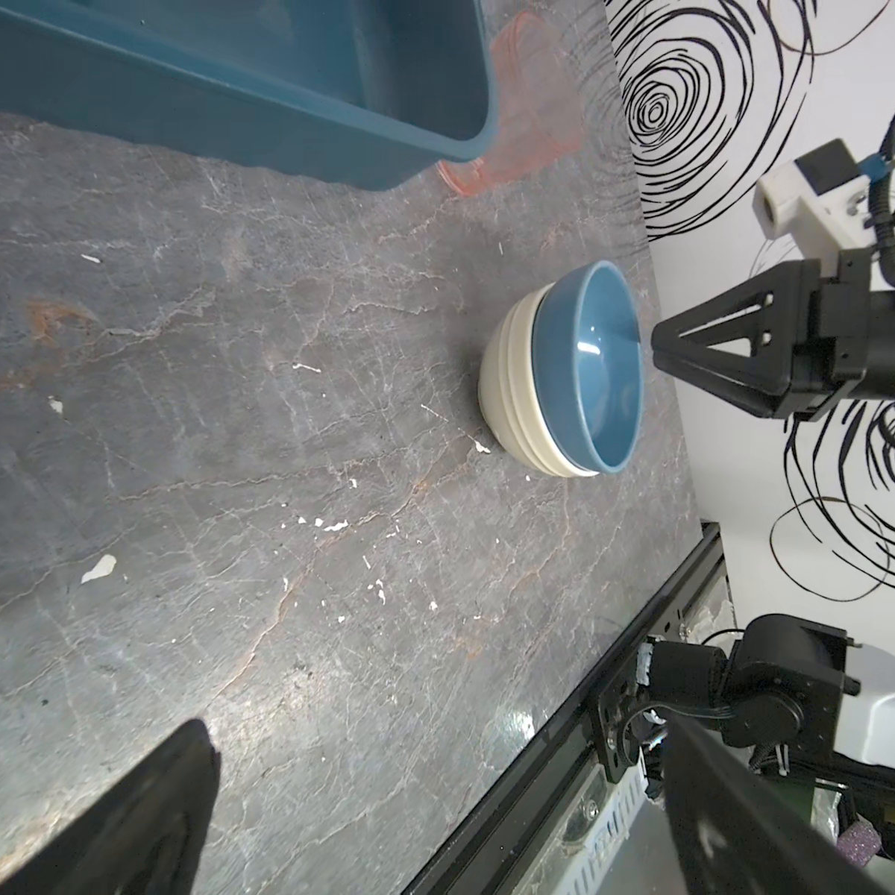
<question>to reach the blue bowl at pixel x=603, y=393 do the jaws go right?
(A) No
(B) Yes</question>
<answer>(B)</answer>
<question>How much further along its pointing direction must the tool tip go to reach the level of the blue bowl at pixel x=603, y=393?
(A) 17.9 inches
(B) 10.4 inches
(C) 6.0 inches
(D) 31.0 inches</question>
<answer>(B)</answer>
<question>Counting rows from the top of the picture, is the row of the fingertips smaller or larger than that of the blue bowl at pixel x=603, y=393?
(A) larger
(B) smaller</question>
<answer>(A)</answer>
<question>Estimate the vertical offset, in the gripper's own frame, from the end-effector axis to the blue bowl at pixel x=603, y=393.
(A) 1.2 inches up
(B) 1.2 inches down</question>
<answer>(B)</answer>
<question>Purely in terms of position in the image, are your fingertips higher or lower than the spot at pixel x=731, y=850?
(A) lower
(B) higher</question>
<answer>(B)</answer>
